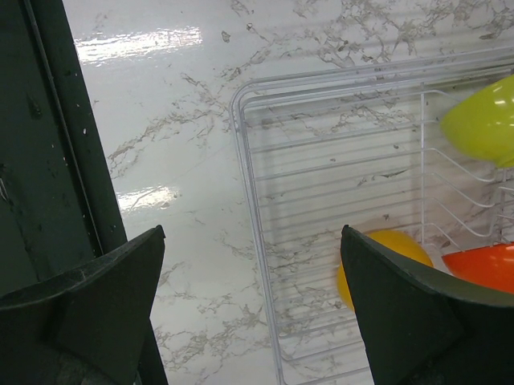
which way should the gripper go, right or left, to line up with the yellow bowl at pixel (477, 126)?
Right.
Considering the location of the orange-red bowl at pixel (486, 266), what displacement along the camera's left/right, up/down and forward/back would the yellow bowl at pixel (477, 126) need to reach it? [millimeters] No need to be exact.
25 millimeters to the right, 130 millimeters down, 23 millimeters forward.
